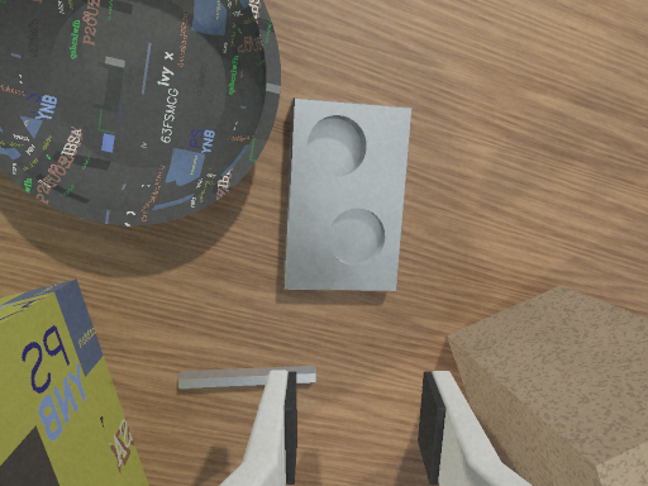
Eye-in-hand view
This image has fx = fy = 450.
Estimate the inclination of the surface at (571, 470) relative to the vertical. Around 0 degrees
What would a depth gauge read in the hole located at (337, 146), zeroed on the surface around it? Around 0.9cm
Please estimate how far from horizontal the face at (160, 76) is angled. Around 0 degrees
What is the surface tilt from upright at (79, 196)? Around 22 degrees
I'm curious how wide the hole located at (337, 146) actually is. Around 2.3cm
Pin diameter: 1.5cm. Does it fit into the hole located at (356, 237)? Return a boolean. True
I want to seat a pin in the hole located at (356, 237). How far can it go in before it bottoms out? Around 0.5cm
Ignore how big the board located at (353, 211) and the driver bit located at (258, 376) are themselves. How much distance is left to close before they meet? Around 3.4cm
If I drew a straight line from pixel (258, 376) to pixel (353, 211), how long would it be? Around 7.6cm
